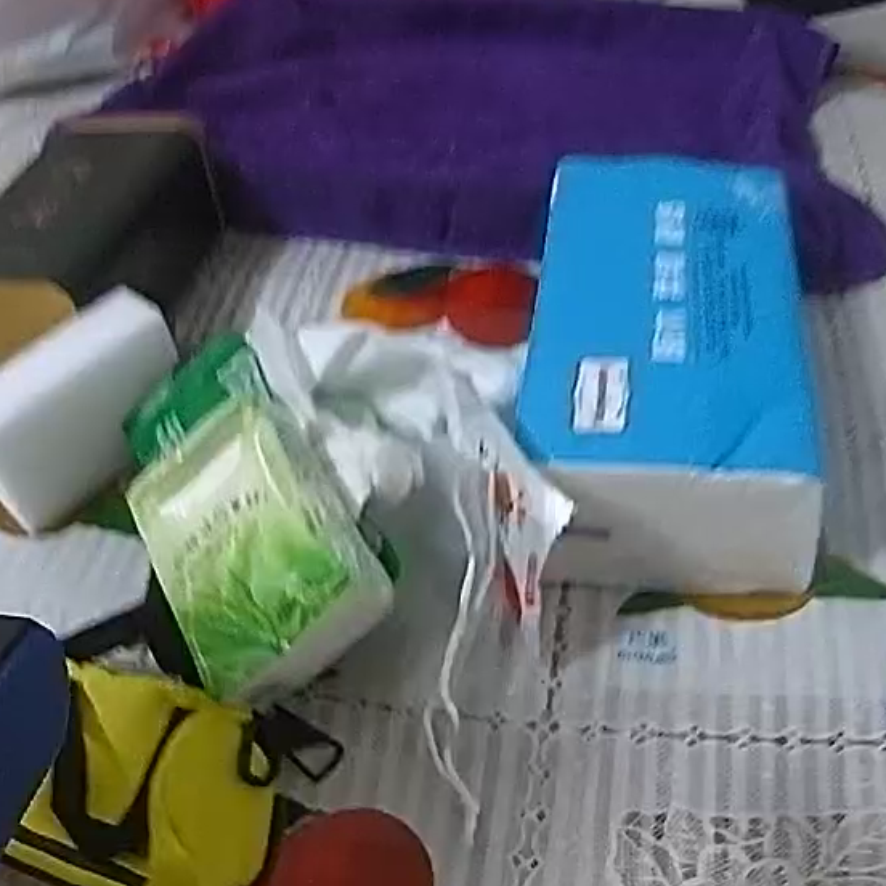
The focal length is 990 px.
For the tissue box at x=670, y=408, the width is 8.3 centimetres.
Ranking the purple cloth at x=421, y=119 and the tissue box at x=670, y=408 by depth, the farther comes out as the purple cloth.
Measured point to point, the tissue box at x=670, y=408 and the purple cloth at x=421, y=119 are 29.1 centimetres apart.
